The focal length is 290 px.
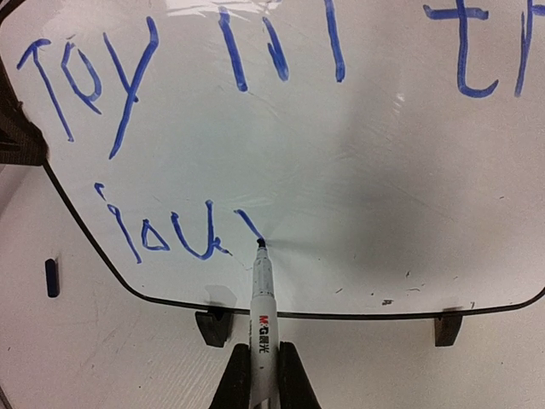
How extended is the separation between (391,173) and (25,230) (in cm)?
43.5

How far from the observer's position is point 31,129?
11.7 cm

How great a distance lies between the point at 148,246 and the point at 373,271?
0.13 m

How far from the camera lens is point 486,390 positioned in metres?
0.14

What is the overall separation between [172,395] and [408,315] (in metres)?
0.18

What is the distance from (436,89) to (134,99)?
0.374 feet

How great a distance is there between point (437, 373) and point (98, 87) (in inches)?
9.97

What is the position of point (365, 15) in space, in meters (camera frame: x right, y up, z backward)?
(0.029, 0.058, -0.075)

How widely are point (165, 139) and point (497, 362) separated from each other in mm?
249

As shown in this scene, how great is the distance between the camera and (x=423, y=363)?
16.2cm

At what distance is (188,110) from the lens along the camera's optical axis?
106 millimetres

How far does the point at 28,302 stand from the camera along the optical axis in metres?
0.25

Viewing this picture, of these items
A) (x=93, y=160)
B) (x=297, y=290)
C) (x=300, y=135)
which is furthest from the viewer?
(x=297, y=290)

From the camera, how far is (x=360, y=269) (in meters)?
0.15

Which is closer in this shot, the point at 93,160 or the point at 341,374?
the point at 93,160

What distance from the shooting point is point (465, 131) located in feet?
0.30

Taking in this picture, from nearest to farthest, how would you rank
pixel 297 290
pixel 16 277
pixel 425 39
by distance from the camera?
pixel 425 39 < pixel 297 290 < pixel 16 277

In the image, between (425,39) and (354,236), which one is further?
(354,236)

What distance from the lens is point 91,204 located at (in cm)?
14.9

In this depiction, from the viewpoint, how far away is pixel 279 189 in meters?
0.12

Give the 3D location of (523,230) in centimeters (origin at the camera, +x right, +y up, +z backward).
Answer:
(13.2, -1.3, -11.6)

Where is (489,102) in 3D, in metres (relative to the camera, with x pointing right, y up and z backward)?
(0.080, 0.037, -0.084)
